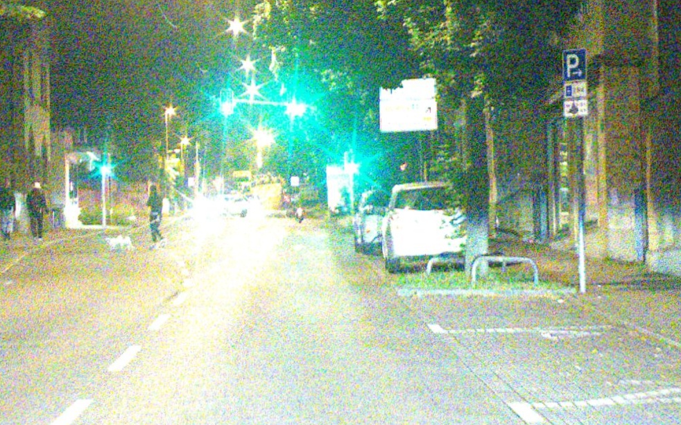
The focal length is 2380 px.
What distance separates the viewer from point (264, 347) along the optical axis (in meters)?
22.0

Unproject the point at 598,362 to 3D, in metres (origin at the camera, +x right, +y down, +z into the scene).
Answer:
(2.15, 1.24, 19.78)

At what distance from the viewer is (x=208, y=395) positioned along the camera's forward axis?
56.1ft

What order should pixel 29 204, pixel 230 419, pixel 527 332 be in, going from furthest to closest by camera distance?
pixel 29 204 > pixel 527 332 > pixel 230 419

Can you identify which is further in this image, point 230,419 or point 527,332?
point 527,332

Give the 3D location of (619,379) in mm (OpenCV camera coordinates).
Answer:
(2135, 1270, 18211)

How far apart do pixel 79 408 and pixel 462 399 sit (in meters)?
2.70

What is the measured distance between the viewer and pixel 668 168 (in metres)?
37.4

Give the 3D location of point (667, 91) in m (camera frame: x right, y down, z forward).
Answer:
(5.16, -1.89, 37.58)

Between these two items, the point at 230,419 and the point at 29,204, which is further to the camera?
the point at 29,204

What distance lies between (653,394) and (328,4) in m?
44.7

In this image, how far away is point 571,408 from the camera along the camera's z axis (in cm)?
1608

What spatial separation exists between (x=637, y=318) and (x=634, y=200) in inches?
683

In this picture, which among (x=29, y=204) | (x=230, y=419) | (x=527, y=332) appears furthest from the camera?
(x=29, y=204)

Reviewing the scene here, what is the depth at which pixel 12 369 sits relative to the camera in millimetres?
19387

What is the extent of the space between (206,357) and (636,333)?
473cm

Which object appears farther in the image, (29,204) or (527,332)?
(29,204)

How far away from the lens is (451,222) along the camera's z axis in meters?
42.3

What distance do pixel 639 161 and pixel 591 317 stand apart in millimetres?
17037

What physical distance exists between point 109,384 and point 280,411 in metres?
2.45

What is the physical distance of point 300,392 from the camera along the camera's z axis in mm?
17314

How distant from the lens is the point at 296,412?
1578cm

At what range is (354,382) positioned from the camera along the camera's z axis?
60.3ft
